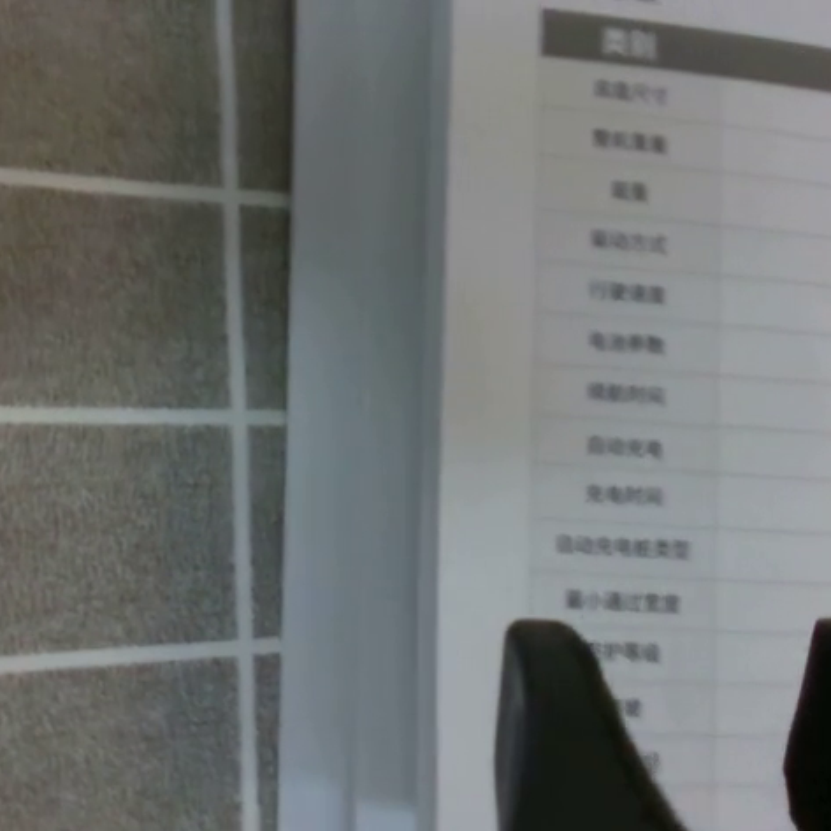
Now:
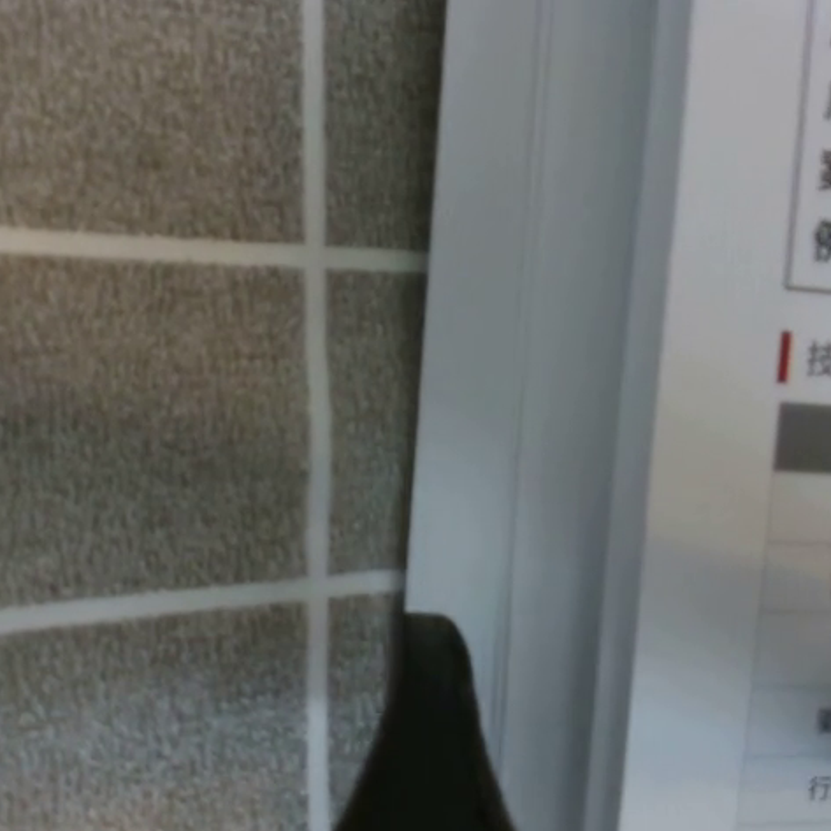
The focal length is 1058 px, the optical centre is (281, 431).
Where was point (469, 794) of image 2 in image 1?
on the gripper
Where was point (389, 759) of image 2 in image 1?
on the gripper
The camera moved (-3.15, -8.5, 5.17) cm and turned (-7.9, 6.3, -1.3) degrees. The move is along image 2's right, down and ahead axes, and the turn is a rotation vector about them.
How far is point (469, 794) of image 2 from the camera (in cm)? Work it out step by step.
Same point in image 1: it moves with the camera, so can't triangulate
Depth ≈ 7.8 cm
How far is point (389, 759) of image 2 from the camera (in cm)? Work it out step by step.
Same point in image 1: it moves with the camera, so can't triangulate
Depth ≈ 8.3 cm
